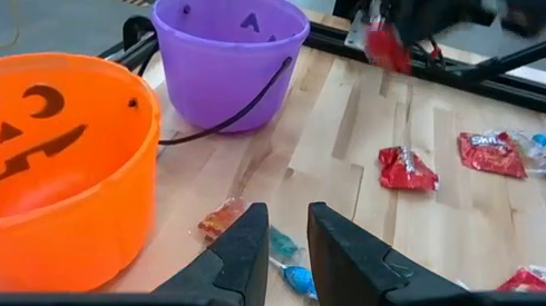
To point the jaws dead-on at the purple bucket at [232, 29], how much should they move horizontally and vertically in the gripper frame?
45 millimeters to the left, 48 millimeters up
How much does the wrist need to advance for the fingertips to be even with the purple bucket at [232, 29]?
around 439 millimeters
